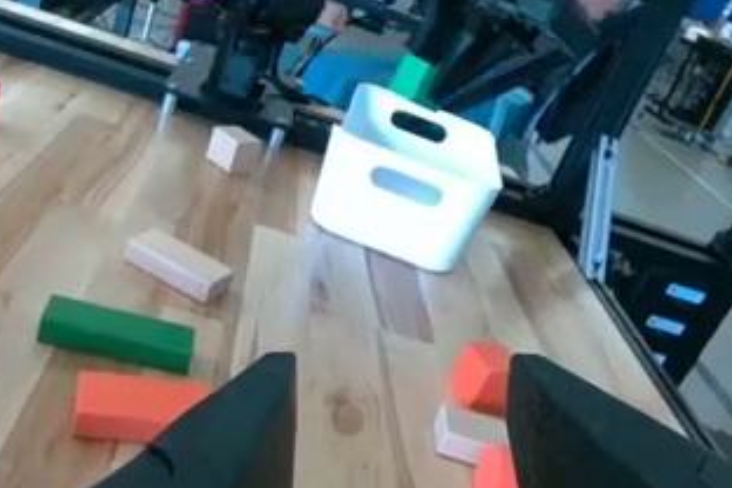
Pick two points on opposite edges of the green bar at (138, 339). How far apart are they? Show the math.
True size ≈ 7.6 cm
Opposite edges: (40, 317), (194, 352)
Apparent size = √((194 − 40)² + (352 − 317)²) = 158 px
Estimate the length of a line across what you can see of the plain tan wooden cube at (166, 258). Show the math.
True size ≈ 6.5 cm
Opposite edges: (129, 240), (223, 287)
Apparent size = √((223 − 129)² + (287 − 240)²) = 105 px
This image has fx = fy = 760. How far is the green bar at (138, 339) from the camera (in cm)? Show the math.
Depth = focal length × true size / apparent size = 760 × 7.6 / 158 = 36.6 cm
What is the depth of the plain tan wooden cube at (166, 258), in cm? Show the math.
Depth = focal length × true size / apparent size = 760 × 6.5 / 105 = 47.0 cm
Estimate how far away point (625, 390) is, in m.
0.539
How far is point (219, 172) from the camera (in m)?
0.633
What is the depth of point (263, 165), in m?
0.678
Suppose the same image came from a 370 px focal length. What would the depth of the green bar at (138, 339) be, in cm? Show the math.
Depth = focal length × true size / apparent size = 370 × 7.6 / 158 = 17.8 cm
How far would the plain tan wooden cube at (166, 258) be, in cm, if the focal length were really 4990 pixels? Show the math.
Depth = focal length × true size / apparent size = 4990 × 6.5 / 105 = 308.9 cm
